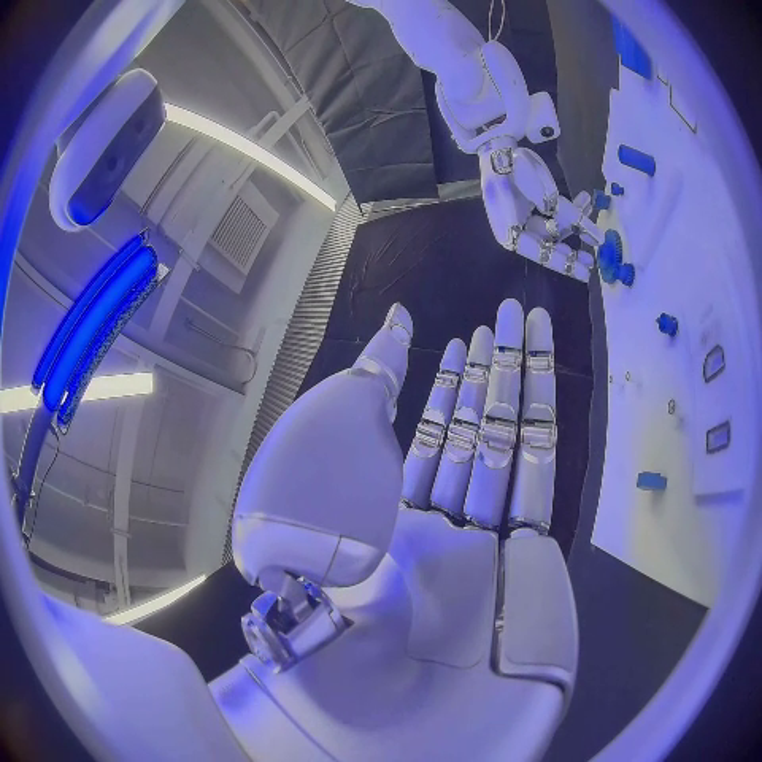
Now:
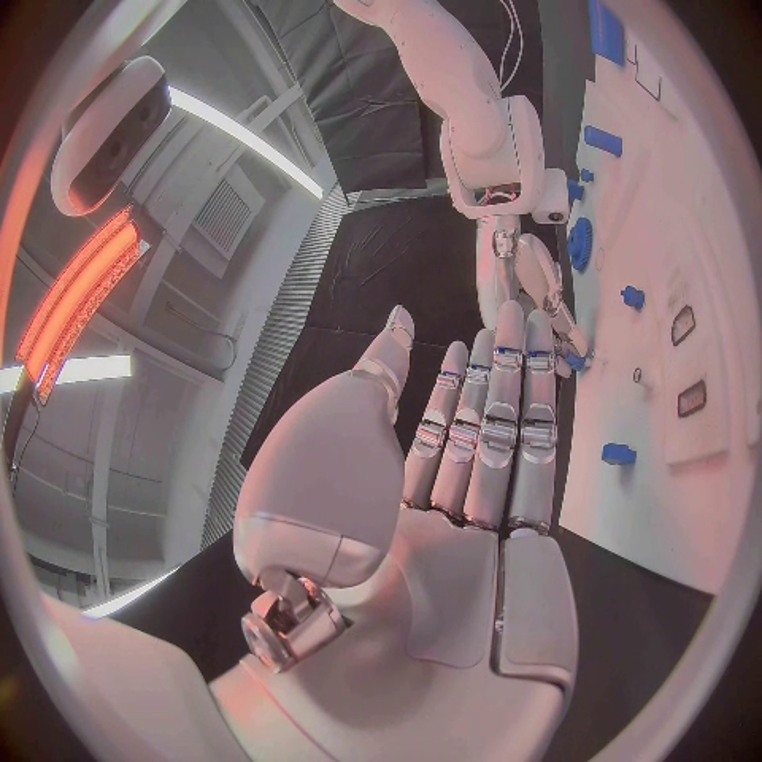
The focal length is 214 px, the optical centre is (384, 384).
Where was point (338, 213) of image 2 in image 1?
[353, 224]
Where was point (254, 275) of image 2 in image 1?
[272, 289]
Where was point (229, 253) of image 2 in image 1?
[246, 268]
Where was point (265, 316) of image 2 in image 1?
[284, 329]
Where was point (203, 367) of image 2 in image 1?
[224, 381]
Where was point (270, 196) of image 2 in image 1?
[284, 210]
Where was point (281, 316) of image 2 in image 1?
[300, 329]
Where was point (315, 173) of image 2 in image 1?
[327, 185]
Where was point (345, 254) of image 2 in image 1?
[361, 265]
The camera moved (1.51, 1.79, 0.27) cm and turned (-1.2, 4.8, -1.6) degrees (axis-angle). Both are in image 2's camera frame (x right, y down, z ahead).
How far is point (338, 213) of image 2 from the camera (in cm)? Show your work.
Same point in image 1: (353, 224)
Lens distortion: too large to triangulate
Depth by eye ≈ 142.4 cm
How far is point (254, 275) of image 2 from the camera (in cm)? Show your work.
Same point in image 1: (272, 289)
Lens distortion: too large to triangulate
Depth by eye ≈ 162.6 cm
